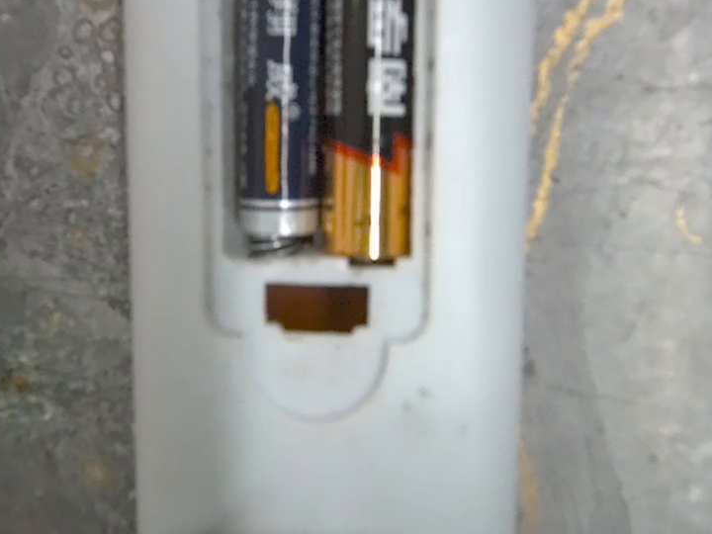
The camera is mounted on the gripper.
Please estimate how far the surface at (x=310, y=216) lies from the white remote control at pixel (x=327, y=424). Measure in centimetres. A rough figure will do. 2 cm
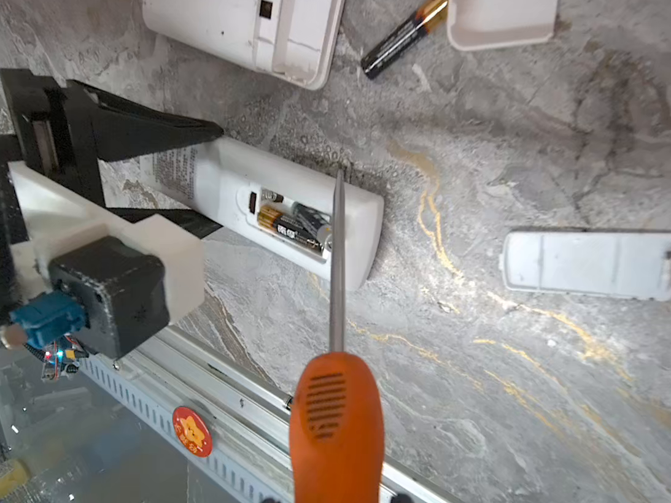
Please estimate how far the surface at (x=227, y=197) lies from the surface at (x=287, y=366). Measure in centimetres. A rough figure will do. 12 cm
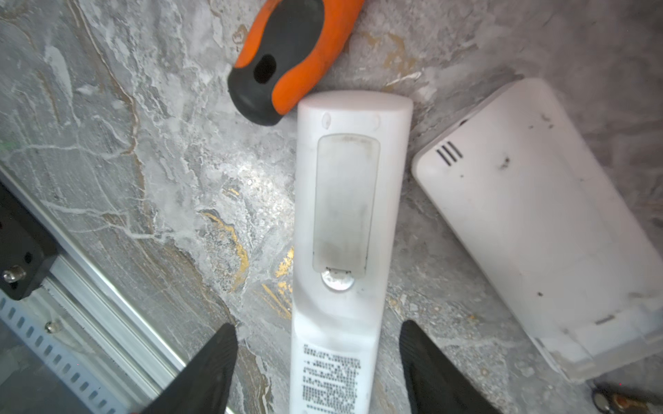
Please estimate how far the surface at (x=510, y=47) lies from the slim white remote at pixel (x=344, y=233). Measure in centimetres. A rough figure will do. 10 cm
